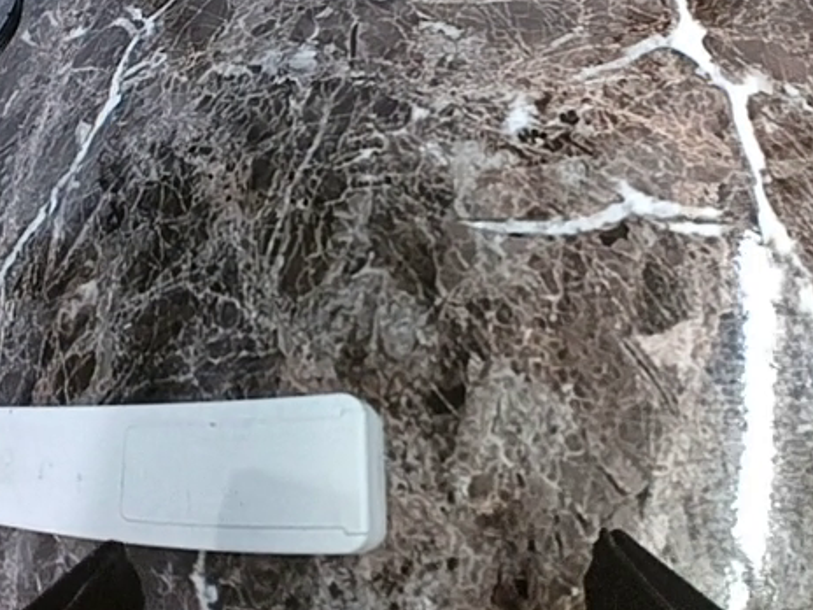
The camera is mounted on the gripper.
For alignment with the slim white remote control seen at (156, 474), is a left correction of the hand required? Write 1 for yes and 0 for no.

1

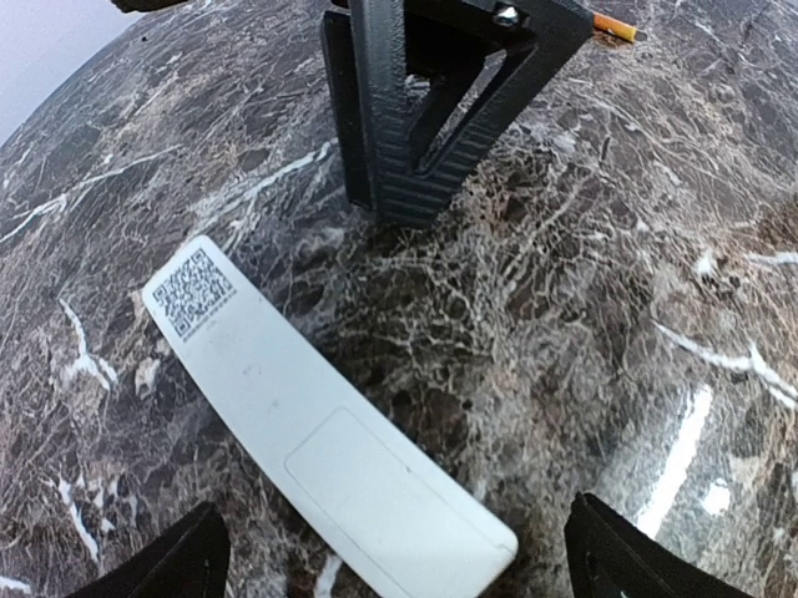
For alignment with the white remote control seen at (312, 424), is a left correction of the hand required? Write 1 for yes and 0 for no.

1

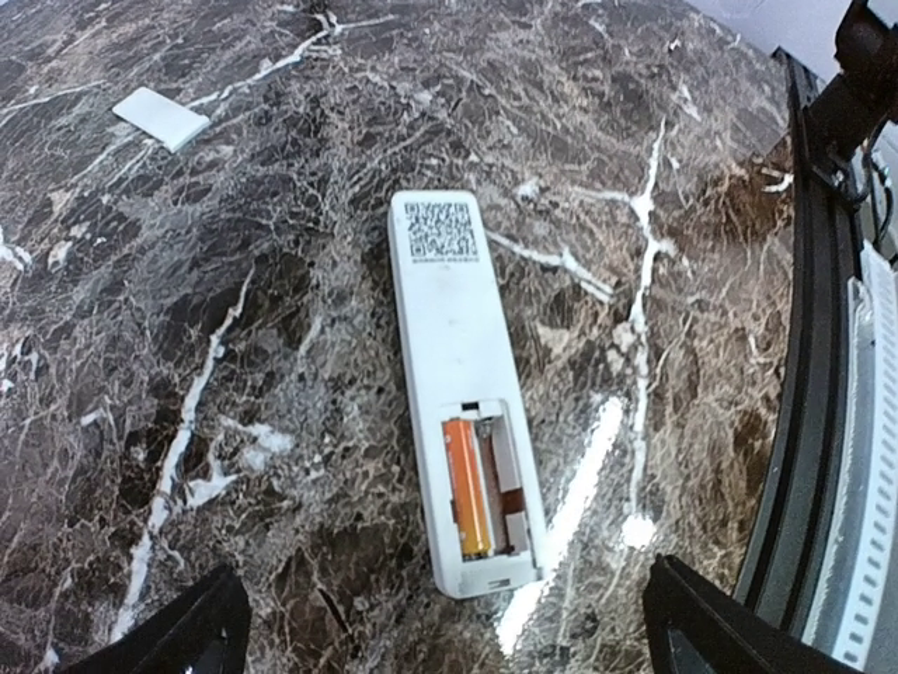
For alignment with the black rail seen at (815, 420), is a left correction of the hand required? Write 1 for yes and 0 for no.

0

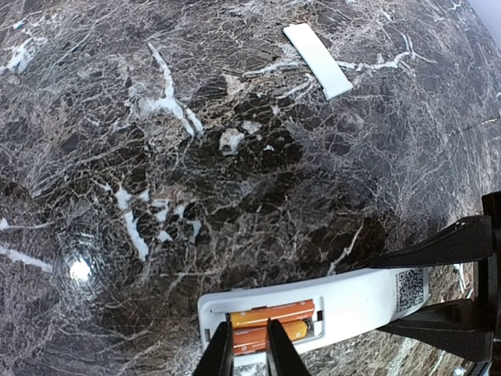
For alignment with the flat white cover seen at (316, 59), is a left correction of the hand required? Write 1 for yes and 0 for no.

0

